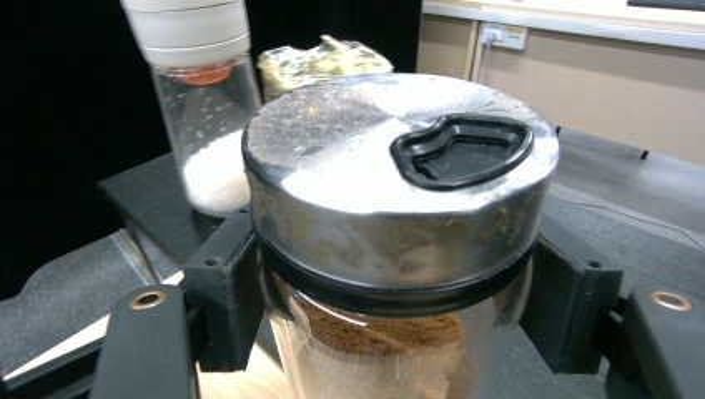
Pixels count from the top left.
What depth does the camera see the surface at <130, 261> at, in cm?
136.5
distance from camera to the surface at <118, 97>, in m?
1.032
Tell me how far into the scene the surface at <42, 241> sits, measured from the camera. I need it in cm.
109.5
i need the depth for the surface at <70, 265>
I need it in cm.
135.2
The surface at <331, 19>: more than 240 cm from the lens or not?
no
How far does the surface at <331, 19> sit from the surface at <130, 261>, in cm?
117.0
